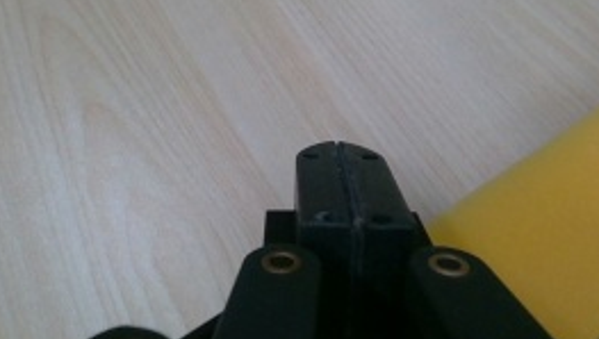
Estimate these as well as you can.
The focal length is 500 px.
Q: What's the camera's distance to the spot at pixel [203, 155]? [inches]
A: 5.9
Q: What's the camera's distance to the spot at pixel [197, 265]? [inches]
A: 5.5
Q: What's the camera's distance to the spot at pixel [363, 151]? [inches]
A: 4.1
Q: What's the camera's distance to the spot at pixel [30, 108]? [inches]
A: 6.5
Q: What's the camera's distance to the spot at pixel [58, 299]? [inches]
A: 5.6
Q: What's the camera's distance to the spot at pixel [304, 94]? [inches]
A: 6.0
